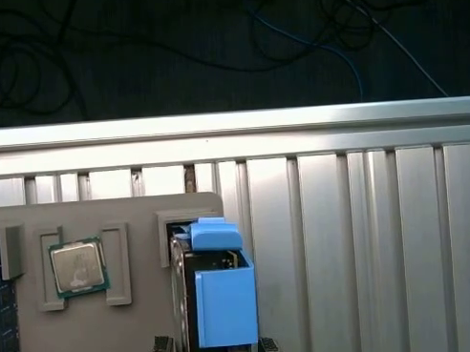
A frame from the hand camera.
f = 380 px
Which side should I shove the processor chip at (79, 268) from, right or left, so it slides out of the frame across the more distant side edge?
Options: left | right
left
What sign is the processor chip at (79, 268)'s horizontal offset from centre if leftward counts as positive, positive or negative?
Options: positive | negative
positive
